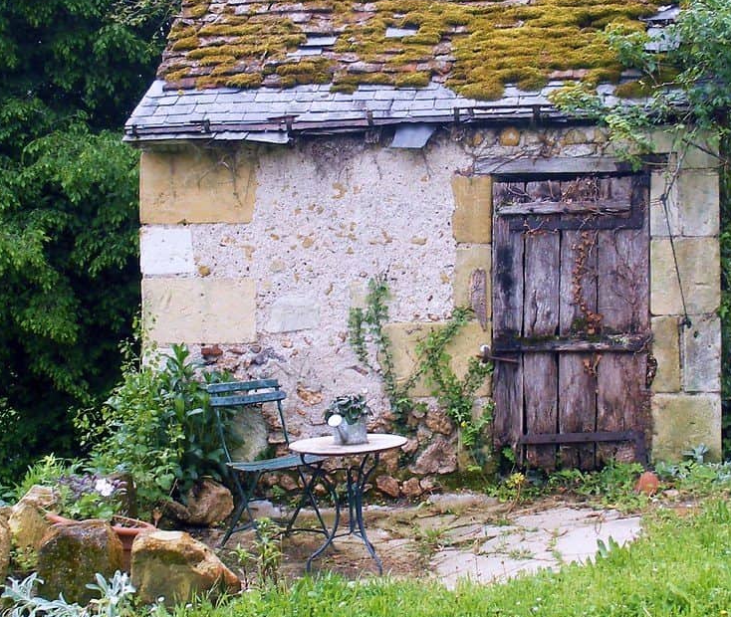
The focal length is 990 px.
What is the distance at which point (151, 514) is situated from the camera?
5.97 m

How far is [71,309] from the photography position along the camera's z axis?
969 cm

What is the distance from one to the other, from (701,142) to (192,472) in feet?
13.1

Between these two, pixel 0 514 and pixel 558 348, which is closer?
pixel 0 514

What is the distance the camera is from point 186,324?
700 cm

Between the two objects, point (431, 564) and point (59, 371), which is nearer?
point (431, 564)

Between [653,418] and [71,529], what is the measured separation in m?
3.99

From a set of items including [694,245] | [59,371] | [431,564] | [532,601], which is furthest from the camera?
[59,371]

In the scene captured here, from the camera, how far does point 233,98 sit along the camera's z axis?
7.08 metres

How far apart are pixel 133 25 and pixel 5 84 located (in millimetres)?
1508

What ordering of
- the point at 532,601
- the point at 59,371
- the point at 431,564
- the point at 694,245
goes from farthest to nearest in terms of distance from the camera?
the point at 59,371, the point at 694,245, the point at 431,564, the point at 532,601

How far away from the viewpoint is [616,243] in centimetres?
677

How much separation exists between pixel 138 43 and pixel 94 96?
2.59ft

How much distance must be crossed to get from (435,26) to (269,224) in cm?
200

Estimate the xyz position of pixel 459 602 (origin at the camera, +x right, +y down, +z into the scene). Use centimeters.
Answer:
(40, 127, 430)

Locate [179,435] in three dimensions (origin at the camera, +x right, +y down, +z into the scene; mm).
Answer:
(-1159, 793, 6128)

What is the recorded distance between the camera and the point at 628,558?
4.62 metres

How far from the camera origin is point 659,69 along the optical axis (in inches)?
271

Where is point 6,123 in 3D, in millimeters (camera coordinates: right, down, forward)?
(-3705, -1908, 10038)

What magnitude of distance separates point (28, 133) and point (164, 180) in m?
3.94

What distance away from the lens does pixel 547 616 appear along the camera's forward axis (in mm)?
4088

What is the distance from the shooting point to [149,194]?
277 inches

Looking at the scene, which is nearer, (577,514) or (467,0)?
(577,514)
